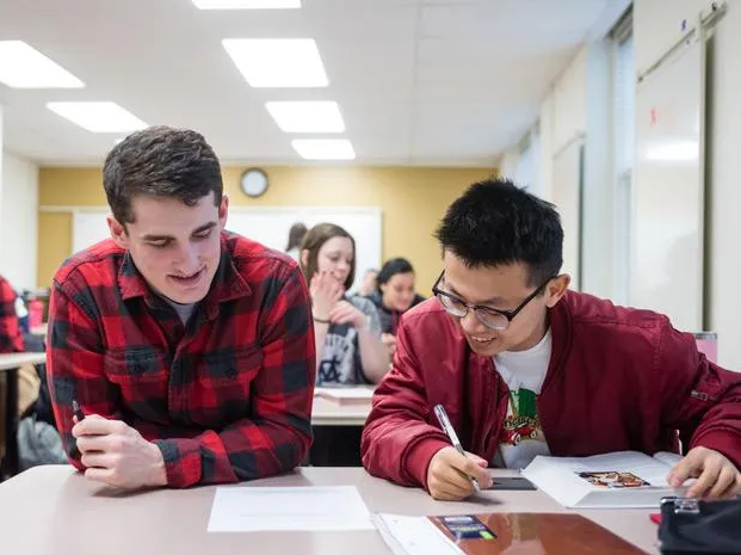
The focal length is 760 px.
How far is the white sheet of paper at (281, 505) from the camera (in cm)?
114.6
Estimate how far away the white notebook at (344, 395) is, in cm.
259.6
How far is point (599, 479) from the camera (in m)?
1.263
